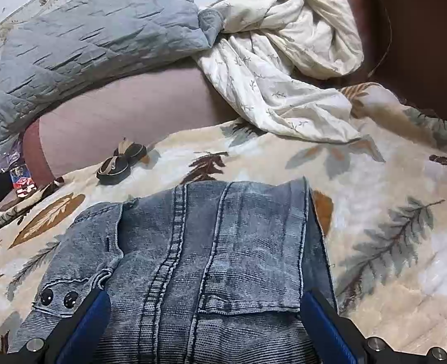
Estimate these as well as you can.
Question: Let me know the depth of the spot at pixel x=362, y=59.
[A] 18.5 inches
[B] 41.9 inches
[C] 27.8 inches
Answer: A

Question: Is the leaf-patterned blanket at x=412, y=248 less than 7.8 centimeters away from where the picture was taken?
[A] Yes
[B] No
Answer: B

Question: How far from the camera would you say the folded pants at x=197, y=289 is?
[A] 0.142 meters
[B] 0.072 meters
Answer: A

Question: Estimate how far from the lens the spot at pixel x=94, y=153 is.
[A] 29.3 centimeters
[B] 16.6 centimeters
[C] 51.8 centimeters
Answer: C

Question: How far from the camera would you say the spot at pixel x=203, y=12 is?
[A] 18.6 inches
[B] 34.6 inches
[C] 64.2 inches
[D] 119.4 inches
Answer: A

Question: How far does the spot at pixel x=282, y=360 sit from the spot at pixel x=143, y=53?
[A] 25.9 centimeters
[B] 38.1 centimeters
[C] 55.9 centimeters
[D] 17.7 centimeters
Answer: C

